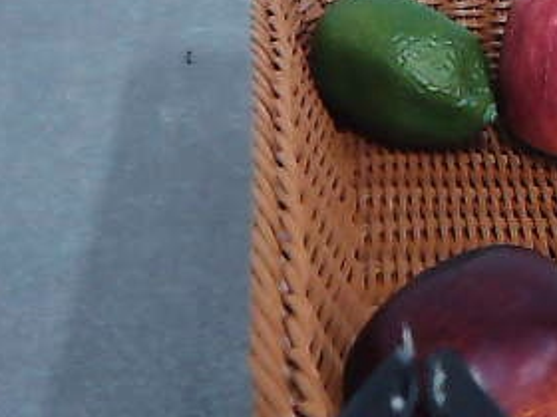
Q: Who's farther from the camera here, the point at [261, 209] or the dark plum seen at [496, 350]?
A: The point at [261, 209].
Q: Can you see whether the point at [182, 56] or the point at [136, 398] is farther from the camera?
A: The point at [182, 56].
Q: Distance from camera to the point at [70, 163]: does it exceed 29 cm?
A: Yes.
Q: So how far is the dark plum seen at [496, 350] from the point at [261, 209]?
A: 7.9 cm.
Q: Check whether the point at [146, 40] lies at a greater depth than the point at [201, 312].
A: Yes.
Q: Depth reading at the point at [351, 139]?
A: 37.6 cm.
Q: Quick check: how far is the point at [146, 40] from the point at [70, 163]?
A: 12.0 cm.
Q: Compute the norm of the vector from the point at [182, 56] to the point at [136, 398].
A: 22.9 cm.
